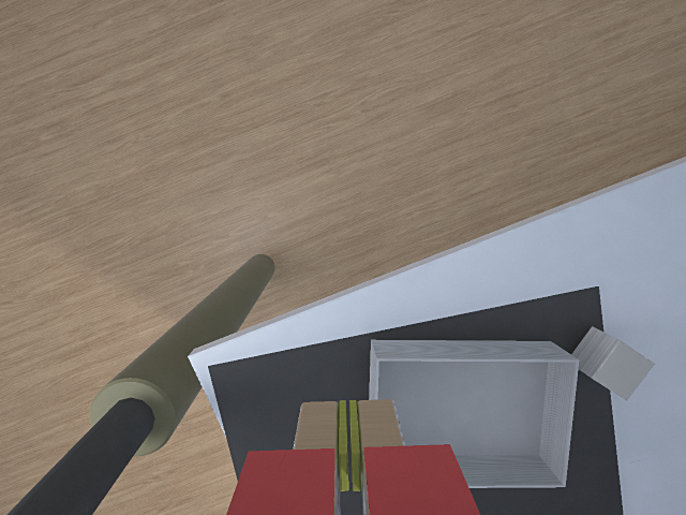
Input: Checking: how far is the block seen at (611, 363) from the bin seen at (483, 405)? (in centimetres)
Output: Straight line: 13.8 centimetres.
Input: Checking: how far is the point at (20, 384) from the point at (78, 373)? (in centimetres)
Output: Straight line: 19.1 centimetres.
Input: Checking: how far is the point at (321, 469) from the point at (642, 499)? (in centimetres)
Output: Straight line: 60.7 centimetres.
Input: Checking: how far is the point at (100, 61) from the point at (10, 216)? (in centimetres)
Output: Straight line: 54.9 centimetres.
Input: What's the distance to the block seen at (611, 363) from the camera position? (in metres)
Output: It's 0.438 metres away.
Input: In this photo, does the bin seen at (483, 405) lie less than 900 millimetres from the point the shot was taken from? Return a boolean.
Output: true
